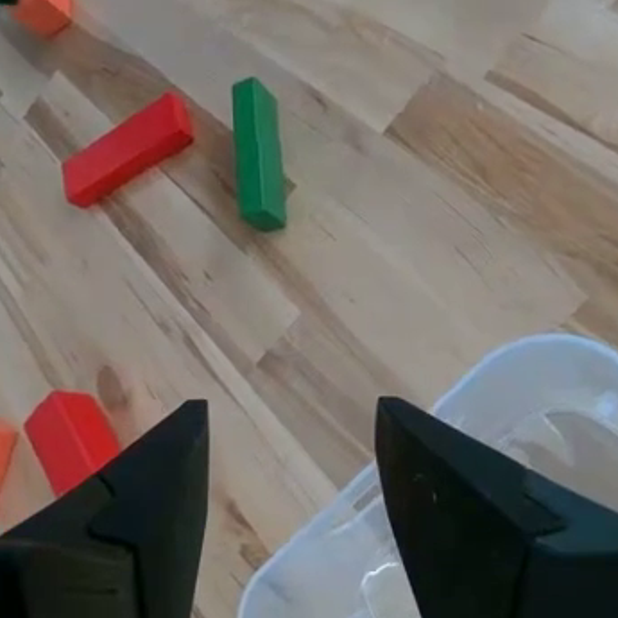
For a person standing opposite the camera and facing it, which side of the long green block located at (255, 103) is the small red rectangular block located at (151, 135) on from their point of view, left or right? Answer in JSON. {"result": "right"}
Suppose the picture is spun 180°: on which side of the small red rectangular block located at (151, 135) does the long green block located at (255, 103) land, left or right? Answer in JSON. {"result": "left"}
